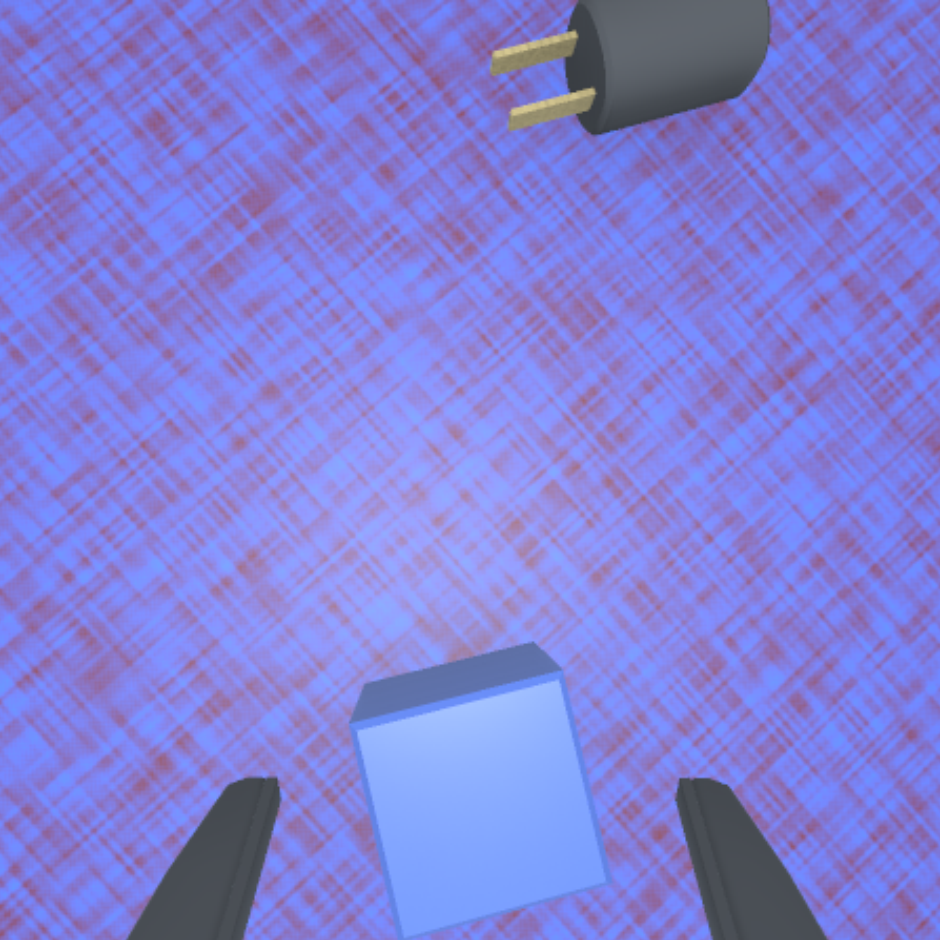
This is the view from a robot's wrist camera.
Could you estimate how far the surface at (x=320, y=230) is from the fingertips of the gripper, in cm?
12.4 cm
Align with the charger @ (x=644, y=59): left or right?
right
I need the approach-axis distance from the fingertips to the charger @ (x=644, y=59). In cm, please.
8.7 cm
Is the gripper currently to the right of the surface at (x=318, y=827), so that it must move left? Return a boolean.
true
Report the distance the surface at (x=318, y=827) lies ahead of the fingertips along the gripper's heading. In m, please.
0.021 m
